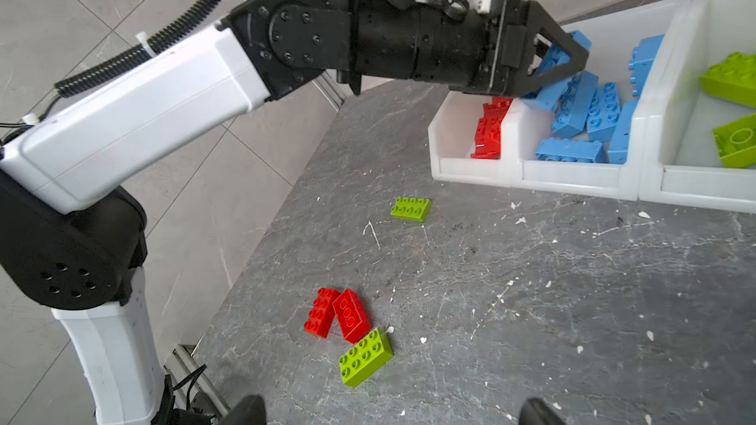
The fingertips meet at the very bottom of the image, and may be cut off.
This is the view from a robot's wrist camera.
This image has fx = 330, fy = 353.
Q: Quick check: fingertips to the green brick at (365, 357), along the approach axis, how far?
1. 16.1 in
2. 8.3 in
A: 2. 8.3 in
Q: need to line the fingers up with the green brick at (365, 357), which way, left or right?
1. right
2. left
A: 2. left
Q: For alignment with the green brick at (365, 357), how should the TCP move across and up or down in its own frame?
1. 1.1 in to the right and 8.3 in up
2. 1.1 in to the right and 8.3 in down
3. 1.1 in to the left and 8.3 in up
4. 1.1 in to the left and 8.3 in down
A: 4. 1.1 in to the left and 8.3 in down
